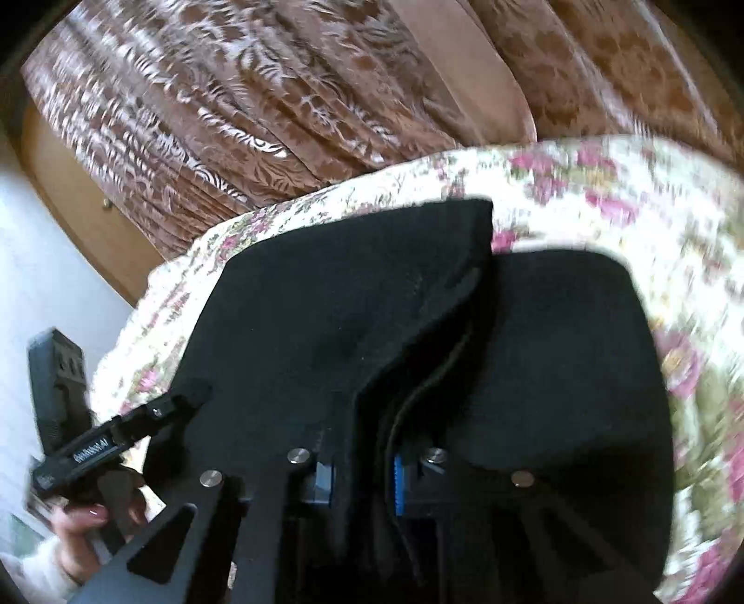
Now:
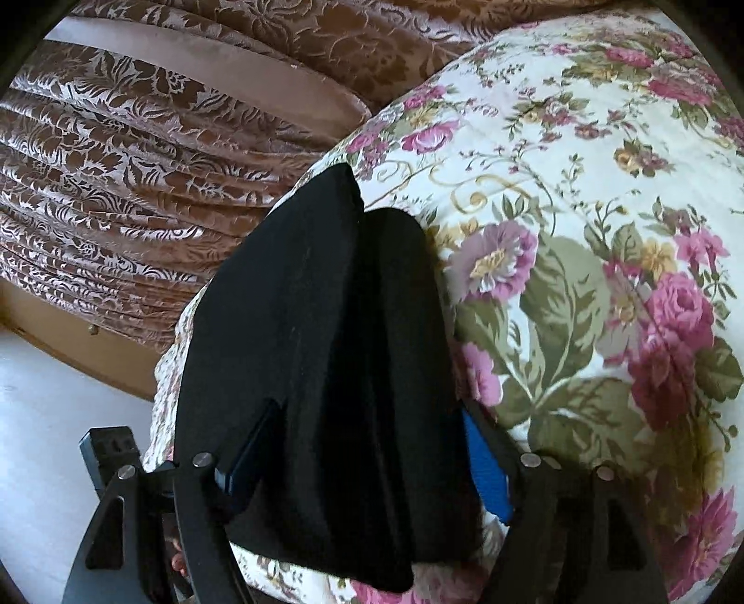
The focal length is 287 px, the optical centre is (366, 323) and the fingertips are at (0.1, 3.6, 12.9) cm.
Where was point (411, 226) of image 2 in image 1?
[627, 282]
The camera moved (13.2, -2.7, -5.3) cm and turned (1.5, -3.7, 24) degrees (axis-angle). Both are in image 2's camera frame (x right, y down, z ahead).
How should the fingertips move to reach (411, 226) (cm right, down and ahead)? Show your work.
Match in image 1: (627, 282)
Lens distortion: too large to triangulate
Estimated depth: about 16.3 cm
Right of the camera: about 2.7 cm
Down from the camera: about -5.8 cm
Offset = (right, down, depth) - fingertips = (2.7, -5.8, 16.3) - (0.1, 3.6, 12.9) = (2.6, -9.4, 3.4) cm
Between the fingers? no
